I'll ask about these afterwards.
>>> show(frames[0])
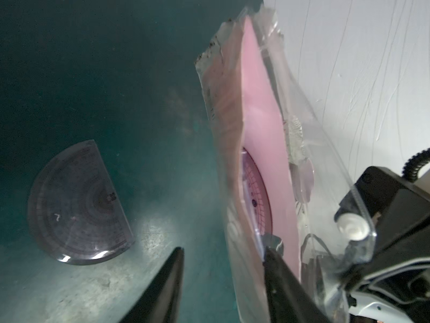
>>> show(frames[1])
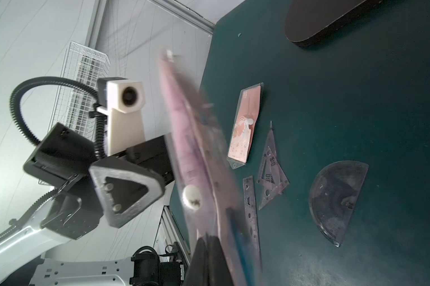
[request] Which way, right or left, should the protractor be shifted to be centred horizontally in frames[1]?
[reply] left
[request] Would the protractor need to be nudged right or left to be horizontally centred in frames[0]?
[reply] right
